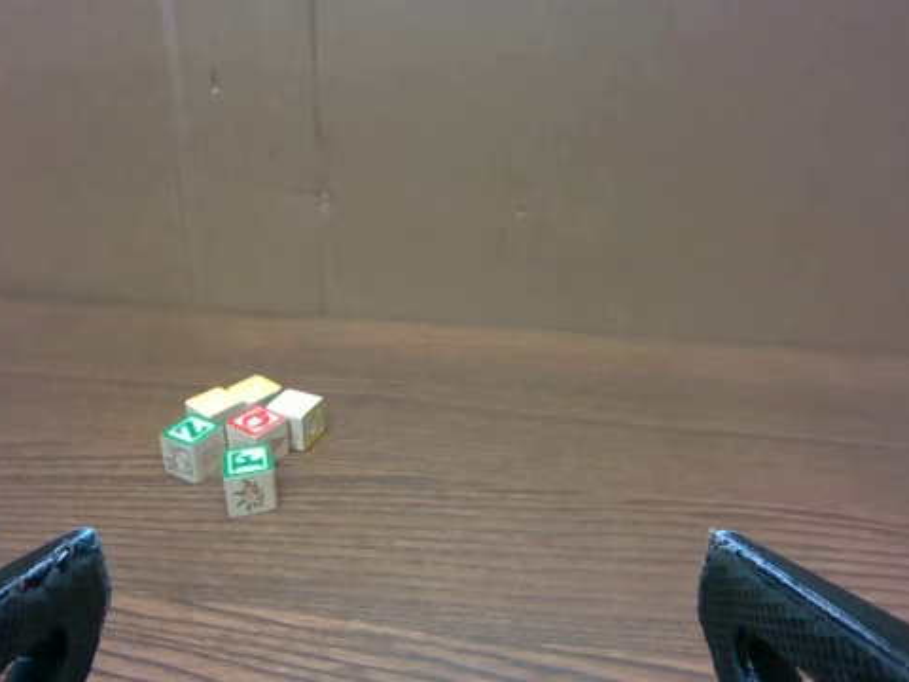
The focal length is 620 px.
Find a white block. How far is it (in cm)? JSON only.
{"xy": [192, 438], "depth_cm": 39.5}
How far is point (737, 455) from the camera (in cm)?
42.8
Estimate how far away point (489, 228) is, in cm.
58.8
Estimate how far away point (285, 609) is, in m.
0.311
